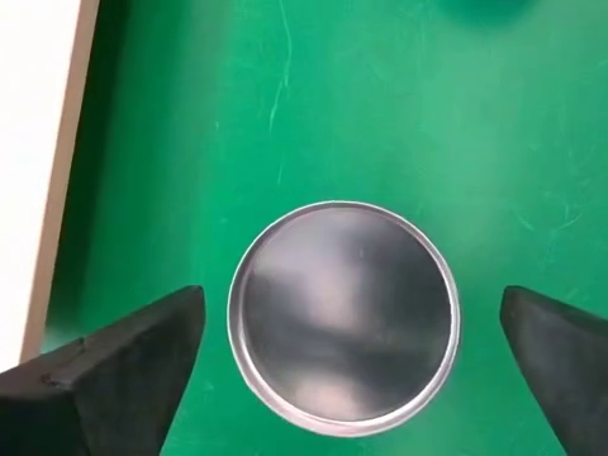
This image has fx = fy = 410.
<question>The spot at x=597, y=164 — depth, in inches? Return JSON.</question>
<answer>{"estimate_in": 7.8}</answer>
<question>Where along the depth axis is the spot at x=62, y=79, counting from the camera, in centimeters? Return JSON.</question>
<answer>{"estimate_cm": 20.6}</answer>
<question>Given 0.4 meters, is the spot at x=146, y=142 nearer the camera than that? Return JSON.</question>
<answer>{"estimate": true}</answer>
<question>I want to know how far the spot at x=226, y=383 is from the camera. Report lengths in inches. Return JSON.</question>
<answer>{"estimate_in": 9.1}</answer>
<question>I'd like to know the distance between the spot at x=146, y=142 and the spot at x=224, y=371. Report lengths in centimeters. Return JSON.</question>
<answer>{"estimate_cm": 14.0}</answer>
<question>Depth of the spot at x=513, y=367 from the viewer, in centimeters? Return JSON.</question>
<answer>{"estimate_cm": 20.3}</answer>
